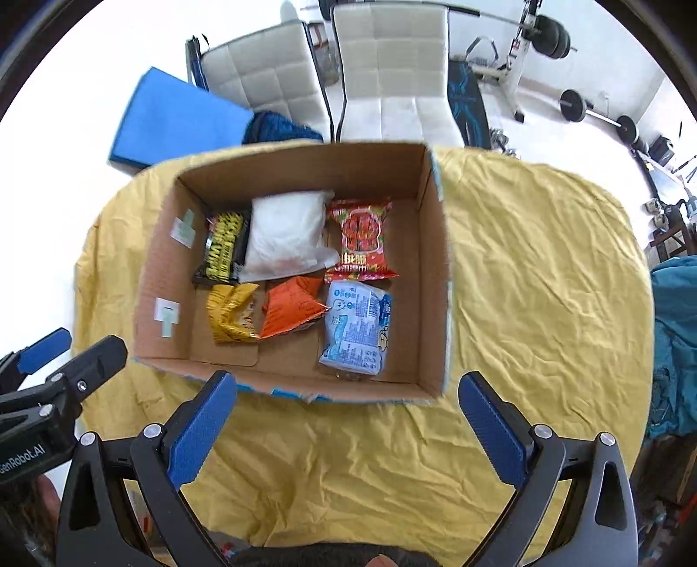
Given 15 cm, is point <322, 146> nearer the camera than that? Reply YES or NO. NO
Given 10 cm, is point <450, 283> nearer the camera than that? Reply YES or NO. NO
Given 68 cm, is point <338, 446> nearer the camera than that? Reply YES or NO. YES
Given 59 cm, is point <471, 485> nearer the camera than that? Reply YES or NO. YES
